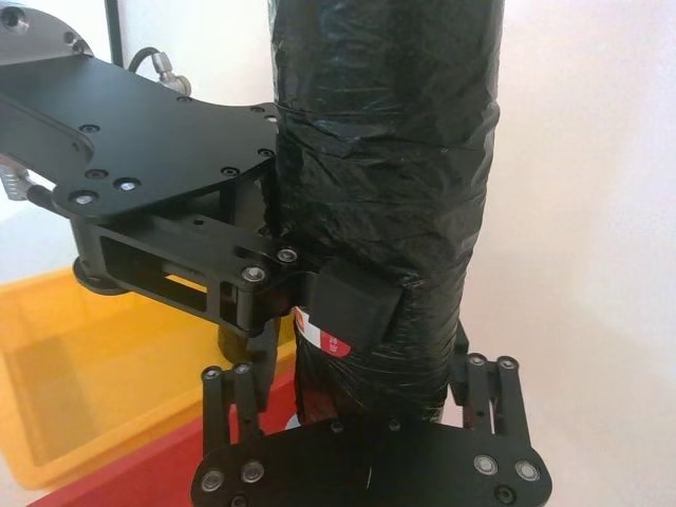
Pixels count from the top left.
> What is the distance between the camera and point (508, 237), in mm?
About 222 mm from the camera.
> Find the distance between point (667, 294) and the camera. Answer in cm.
17.2 cm, roughly.
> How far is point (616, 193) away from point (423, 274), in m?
It comes to 0.132 m.
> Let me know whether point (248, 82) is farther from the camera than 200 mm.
yes
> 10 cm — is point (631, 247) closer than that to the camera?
no
